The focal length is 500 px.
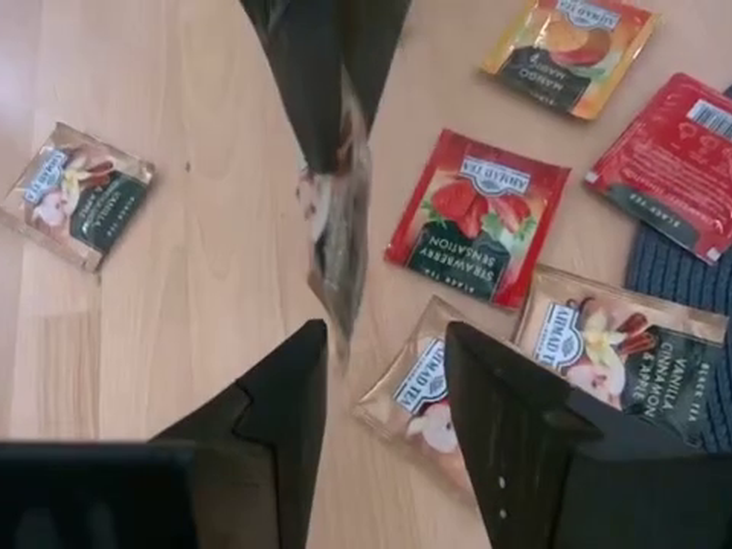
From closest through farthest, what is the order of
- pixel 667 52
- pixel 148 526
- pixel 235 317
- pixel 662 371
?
pixel 148 526
pixel 662 371
pixel 235 317
pixel 667 52

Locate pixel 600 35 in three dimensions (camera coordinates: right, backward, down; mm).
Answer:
(122, -263, -125)

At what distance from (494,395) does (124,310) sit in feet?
0.71

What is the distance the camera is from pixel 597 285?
0.22 m

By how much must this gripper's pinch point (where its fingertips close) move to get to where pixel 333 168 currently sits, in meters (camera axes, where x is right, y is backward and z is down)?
(-0.013, -0.008, -0.044)

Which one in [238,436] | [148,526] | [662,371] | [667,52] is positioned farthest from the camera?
[667,52]

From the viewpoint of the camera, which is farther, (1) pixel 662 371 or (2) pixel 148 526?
(1) pixel 662 371

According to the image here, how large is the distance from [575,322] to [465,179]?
84mm

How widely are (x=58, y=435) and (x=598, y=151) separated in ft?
0.96

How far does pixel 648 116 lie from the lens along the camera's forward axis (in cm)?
24.3

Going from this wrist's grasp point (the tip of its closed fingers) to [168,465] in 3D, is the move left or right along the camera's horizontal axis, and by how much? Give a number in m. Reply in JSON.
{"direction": "left", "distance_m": 0.019}

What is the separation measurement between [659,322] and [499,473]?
0.17 metres

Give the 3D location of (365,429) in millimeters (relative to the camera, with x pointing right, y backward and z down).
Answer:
(-1, -215, 67)

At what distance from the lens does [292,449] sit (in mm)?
77

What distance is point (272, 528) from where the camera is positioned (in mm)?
68

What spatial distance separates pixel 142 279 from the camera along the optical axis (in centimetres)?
24.6

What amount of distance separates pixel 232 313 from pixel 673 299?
0.652 feet

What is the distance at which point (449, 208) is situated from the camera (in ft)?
0.79

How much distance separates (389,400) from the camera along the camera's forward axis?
218mm

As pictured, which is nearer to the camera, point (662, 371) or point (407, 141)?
point (662, 371)

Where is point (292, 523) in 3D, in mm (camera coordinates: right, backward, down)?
(-12, -80, 41)

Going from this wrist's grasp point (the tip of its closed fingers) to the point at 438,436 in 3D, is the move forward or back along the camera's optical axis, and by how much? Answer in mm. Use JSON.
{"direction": "forward", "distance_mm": 101}

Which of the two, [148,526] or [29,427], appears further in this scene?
[29,427]

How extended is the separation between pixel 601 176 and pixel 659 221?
3.2 centimetres

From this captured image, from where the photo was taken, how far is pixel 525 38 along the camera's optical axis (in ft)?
0.88

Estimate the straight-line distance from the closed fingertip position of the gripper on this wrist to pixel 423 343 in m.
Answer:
0.12

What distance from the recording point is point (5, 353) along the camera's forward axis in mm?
240
